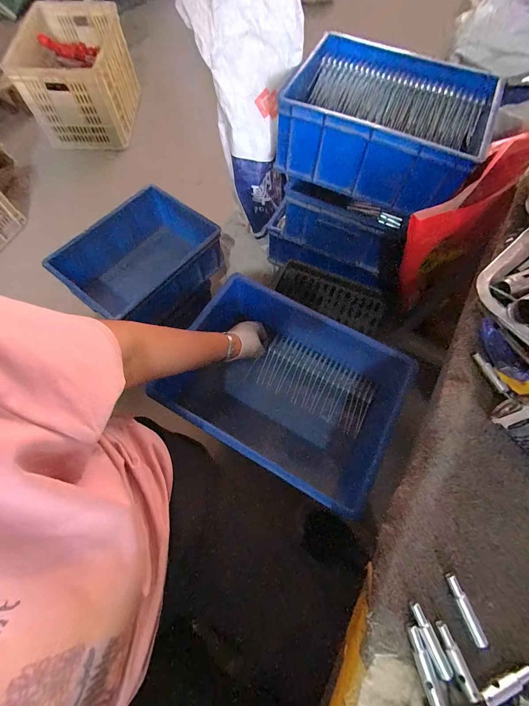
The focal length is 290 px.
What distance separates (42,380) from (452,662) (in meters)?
0.385

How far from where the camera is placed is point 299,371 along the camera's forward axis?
0.665m

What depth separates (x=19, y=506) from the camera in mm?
159

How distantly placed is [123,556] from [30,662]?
0.073 m

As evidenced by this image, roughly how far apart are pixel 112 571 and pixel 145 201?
35.50 inches

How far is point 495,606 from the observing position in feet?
0.869

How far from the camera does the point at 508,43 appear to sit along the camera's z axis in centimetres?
83.8

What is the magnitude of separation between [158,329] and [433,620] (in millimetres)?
430

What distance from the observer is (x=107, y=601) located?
0.226 meters

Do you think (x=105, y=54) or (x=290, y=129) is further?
(x=105, y=54)

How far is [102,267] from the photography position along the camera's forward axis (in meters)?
0.922

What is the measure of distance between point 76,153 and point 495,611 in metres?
2.225

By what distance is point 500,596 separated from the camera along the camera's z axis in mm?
268

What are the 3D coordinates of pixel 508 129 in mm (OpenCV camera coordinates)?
(524, -480, 616)

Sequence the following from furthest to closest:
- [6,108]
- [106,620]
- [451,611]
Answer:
1. [6,108]
2. [451,611]
3. [106,620]

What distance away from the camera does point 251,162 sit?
78.1cm

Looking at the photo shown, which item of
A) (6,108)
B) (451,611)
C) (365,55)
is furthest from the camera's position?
(6,108)

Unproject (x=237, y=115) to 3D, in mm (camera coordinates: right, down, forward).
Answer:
(-72, -642, 778)

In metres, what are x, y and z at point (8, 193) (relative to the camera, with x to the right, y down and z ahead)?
(-1.102, -0.686, 1.234)

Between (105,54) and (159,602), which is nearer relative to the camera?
(159,602)

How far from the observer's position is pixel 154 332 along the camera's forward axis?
1.300 ft

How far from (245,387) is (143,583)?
400mm

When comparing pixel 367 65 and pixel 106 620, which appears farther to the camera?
pixel 367 65
